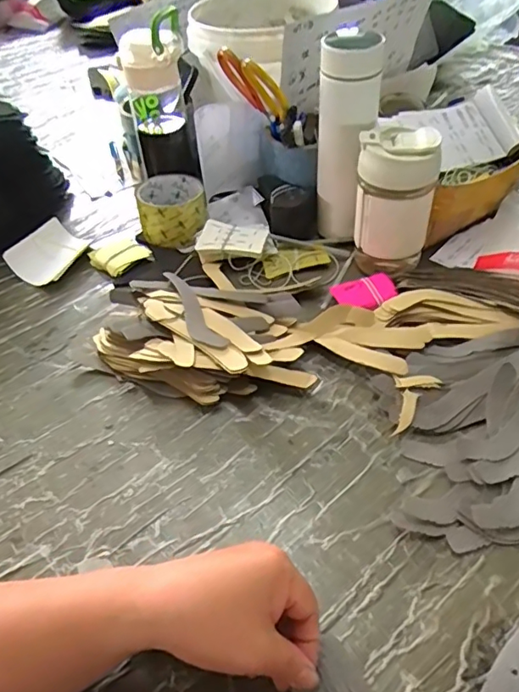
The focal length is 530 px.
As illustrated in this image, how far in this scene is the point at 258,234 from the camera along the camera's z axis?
2.116ft

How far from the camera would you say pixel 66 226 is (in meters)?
0.740

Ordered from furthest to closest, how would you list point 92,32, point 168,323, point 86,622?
1. point 92,32
2. point 168,323
3. point 86,622

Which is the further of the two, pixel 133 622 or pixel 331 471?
pixel 331 471

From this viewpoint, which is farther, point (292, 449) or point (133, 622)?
point (292, 449)

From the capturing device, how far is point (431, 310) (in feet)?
1.799

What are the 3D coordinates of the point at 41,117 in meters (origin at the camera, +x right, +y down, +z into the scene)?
(-0.403, -0.424, 0.988)

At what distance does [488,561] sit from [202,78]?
2.243 feet

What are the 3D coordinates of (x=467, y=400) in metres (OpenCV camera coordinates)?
(0.188, 0.049, 0.482)

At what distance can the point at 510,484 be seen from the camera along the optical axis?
0.425 m

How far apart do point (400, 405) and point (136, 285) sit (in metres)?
0.322

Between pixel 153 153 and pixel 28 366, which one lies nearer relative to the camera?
pixel 28 366

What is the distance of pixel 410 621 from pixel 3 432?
0.385m

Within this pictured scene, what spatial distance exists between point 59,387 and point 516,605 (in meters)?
0.438

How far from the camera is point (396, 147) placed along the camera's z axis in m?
0.532

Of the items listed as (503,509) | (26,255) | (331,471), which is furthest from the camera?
(26,255)

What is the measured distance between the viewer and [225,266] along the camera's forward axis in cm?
63.7

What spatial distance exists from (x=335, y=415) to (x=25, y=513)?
27.9 centimetres

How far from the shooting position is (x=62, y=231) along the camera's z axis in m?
0.705

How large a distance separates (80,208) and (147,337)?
13.30 inches

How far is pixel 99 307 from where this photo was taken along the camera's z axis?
611mm

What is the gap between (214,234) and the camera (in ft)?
2.111

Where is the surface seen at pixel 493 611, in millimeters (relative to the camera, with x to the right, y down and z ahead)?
(162, 185, 370)
